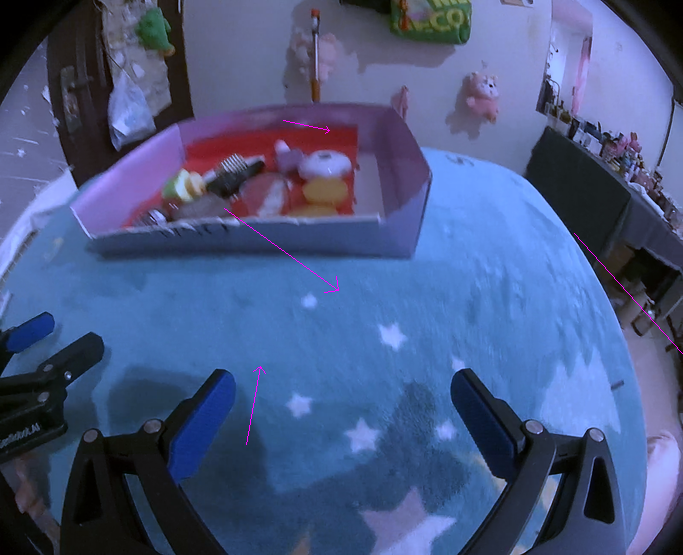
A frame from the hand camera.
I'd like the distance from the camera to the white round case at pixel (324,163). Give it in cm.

22.8 cm

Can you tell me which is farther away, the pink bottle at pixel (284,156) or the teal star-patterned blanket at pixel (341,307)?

The pink bottle

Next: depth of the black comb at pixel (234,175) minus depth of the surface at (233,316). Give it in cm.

7.7 cm

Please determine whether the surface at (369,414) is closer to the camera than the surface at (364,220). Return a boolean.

True

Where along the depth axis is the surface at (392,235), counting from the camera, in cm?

16.1 cm

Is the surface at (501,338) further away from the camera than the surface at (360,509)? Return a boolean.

True

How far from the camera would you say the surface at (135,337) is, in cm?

13.8 cm

